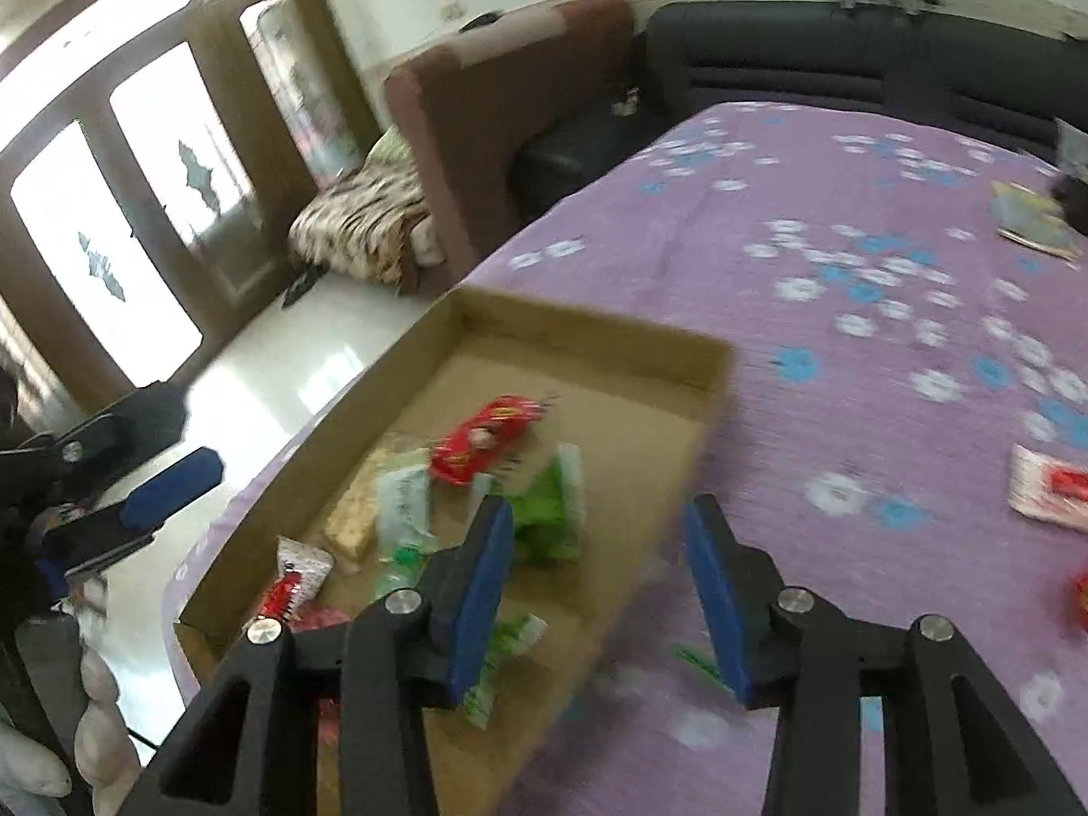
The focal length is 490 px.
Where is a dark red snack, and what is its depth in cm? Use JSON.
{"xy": [473, 446], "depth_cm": 24.8}
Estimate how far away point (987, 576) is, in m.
0.15
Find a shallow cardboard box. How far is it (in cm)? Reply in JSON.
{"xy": [635, 389], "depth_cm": 27.5}
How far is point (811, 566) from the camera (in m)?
0.19
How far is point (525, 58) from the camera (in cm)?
120.1
